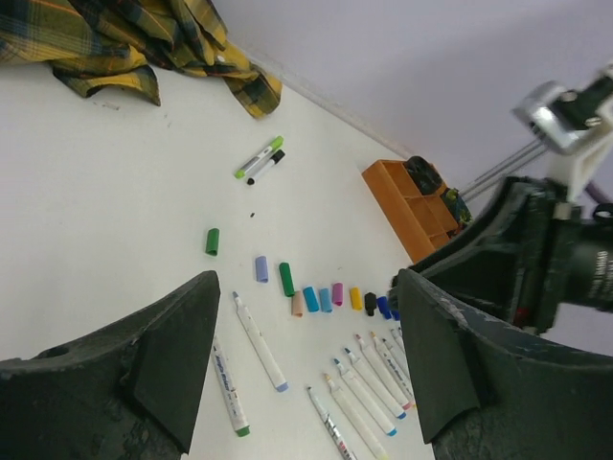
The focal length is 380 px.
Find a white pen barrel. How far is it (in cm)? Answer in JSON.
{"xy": [377, 414], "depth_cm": 43.0}
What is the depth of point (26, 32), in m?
0.34
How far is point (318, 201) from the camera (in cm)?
59.1
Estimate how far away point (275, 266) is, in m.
0.46
